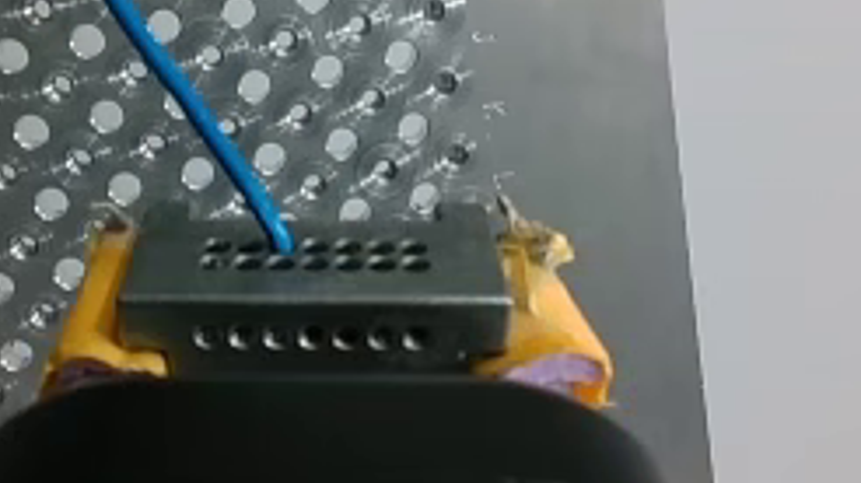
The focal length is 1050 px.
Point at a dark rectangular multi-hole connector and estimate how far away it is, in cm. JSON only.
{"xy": [383, 302], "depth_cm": 11.7}
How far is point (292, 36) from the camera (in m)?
0.305
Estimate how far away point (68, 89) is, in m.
0.276
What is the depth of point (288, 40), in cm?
30.5
